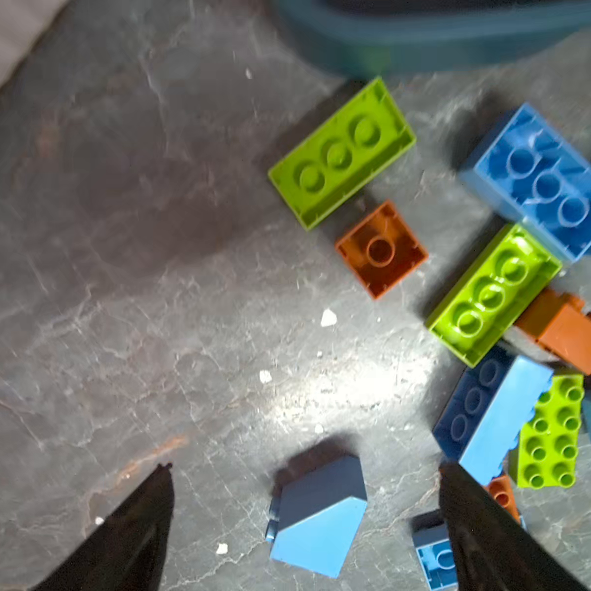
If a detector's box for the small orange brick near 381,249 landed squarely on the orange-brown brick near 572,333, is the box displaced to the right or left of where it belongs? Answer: right
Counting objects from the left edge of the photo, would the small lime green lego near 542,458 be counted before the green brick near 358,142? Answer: no
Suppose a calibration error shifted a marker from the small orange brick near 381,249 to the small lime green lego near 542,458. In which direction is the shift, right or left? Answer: right
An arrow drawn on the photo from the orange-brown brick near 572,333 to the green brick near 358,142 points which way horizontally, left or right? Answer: left
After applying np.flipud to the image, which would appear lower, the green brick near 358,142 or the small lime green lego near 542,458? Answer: the green brick
